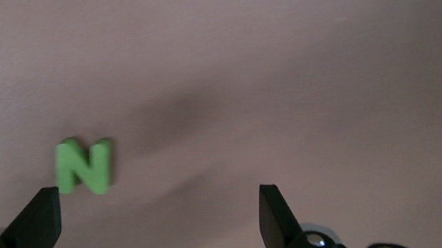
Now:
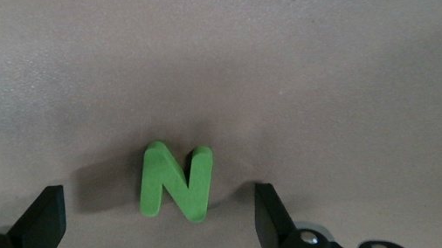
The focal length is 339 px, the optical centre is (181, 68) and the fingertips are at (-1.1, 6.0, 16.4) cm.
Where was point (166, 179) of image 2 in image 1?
[74, 165]
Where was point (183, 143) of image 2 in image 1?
[86, 138]
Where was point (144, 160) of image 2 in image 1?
[56, 153]
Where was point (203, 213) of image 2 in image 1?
[105, 187]
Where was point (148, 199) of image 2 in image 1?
[63, 181]
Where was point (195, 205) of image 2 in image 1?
[99, 182]
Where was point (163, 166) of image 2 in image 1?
[70, 156]
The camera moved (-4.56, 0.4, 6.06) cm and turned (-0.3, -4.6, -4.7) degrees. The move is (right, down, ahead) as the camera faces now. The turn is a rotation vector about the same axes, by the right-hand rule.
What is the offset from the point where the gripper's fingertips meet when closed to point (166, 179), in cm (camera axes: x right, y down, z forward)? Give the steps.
In image 1: (74, 165)
Lens distortion: small
Without the rotation = (74, 165) rotated by (0.3, 4.6, 4.7) degrees = (96, 153)
Disparity in x = 96 - 166 = -70 px
Pixels from centre = 96 - 181 = -85 px
Depth = (focal length × move right - pixels from centre × move ahead) / disparity = (339 × (-4.56) - (-85) × 6.06) / (-70) = (-1545.84 - (-515.1)) / (-70) = -1030.74 / (-70) = 14.7 cm
Right of the camera = (x - centre x) × depth / focal length = (166 - 181) × 14.7 / 339 = -0.7 cm
Down from the camera = (y - centre y) × depth / focal length = (179 - 68) × 14.7 / 339 = 4.8 cm
Offset = (right, down, depth) - fingertips = (-0.7, 4.8, 14.7) - (-1.1, 6.0, 16.4) = (0.4, -1.2, -1.7) cm
Between the fingers? maybe
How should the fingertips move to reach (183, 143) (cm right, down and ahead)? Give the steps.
In image 1: (86, 138)
Lens distortion: small
Without the rotation = (86, 138) rotated by (0.3, 4.6, 4.7) degrees = (110, 128)
Disparity in x = 110 - 183 = -73 px
Pixels from centre = 110 - 181 = -71 px
Depth = (focal length × move right - pixels from centre × move ahead) / disparity = (339 × (-4.56) - (-71) × 6.06) / (-73) = (-1545.84 - (-430.26)) / (-73) = -1115.58 / (-73) = 15.3 cm
Right of the camera = (x - centre x) × depth / focal length = (183 - 181) × 15.3 / 339 = 0.1 cm
Down from the camera = (y - centre y) × depth / focal length = (143 - 68) × 15.3 / 339 = 3.4 cm
Offset = (right, down, depth) - fingertips = (0.1, 3.4, 15.3) - (-1.1, 6.0, 16.4) = (1.2, -2.6, -1.1) cm
Between the fingers? no
